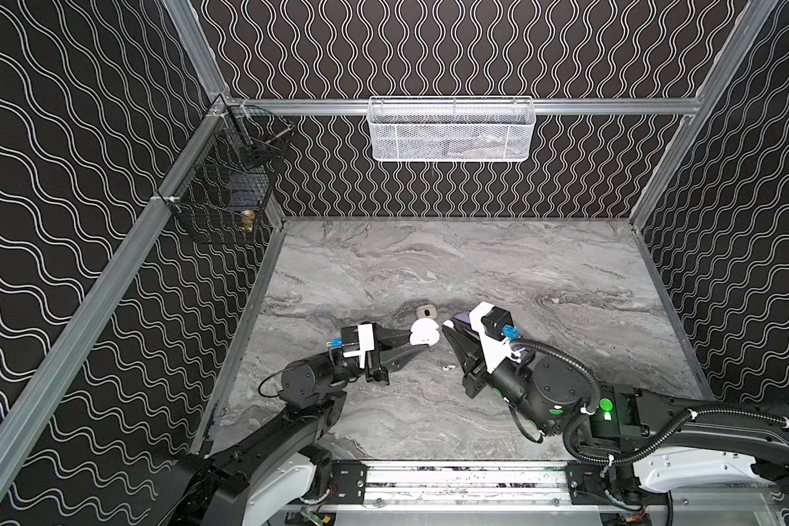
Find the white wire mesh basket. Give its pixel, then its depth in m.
(402, 129), 1.039 m
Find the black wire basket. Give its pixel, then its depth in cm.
(219, 191), 95.2 cm
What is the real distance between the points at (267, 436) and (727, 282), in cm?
98.0
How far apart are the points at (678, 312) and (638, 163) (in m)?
0.440
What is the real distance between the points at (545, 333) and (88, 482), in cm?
93.1
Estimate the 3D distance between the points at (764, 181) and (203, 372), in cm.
129.1
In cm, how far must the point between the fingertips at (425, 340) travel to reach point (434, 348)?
2.1
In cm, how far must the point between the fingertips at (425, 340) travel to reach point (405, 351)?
3.9
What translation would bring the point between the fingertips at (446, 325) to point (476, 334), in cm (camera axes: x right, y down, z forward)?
3.7, -0.5, -9.8
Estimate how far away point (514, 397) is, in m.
0.492
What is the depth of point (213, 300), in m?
0.920
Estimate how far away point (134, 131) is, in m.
0.671
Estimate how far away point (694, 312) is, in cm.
98.5
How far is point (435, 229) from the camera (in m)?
1.205
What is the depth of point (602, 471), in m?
0.771
